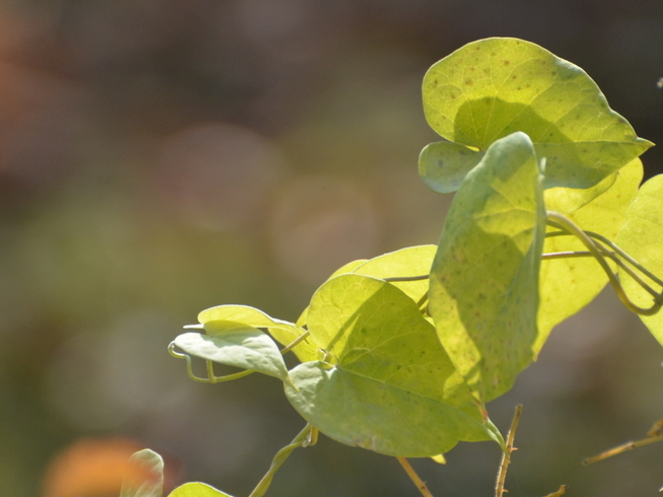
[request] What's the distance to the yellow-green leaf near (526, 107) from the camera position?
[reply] 8.3 in
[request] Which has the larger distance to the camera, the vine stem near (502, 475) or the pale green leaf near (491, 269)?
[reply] The vine stem
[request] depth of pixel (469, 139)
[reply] 8.7 in
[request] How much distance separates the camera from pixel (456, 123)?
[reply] 8.7 in
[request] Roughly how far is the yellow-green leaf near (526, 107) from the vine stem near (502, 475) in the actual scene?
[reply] 3.0 in
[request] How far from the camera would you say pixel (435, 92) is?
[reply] 8.6 in
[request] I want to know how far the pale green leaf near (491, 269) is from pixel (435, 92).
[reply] 2.1 in
